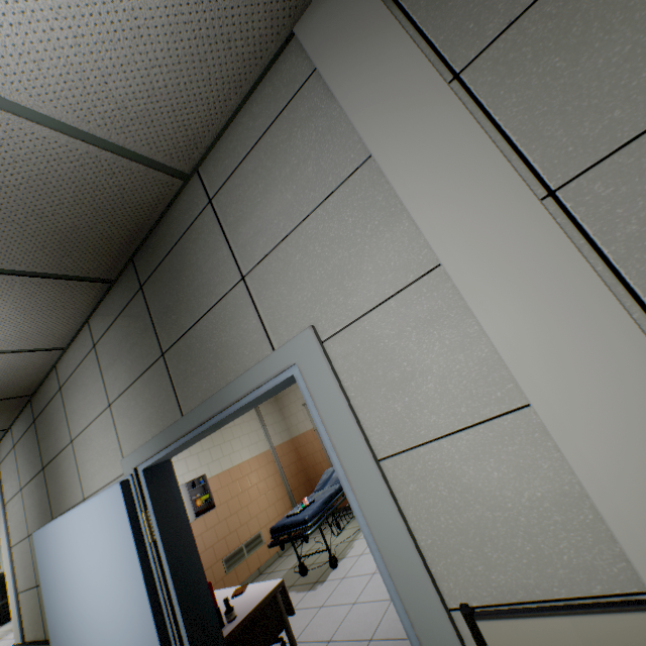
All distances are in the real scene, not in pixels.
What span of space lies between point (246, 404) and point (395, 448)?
76 cm

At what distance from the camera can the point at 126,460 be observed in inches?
85.4

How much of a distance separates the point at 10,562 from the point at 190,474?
7.72 feet

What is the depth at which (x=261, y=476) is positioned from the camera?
265 inches

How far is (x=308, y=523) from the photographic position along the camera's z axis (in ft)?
14.7

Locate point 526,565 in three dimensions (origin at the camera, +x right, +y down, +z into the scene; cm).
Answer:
(58, 69, 92)

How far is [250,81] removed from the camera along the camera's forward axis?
145cm

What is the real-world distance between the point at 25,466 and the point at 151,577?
262cm

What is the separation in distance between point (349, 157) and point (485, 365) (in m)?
0.89

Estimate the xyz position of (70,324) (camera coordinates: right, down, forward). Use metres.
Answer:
(-1.93, 0.01, 2.46)

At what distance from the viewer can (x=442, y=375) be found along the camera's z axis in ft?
3.44

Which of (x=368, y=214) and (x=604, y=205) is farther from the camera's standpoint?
(x=368, y=214)

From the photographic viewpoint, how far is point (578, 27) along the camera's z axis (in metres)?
0.85

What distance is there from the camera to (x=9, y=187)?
141cm

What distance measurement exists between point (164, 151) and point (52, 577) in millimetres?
3179

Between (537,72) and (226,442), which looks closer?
(537,72)

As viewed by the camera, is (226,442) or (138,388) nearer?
(138,388)

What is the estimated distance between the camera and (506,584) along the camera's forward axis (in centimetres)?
95

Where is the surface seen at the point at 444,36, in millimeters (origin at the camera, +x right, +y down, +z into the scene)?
(390, -917, 1035)

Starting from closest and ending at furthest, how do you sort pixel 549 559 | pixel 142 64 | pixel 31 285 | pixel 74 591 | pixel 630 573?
pixel 630 573
pixel 549 559
pixel 142 64
pixel 31 285
pixel 74 591

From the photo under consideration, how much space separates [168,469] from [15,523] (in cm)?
311

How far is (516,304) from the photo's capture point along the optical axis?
90 cm

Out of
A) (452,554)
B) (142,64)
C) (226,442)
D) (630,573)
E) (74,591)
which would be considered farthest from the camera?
(226,442)
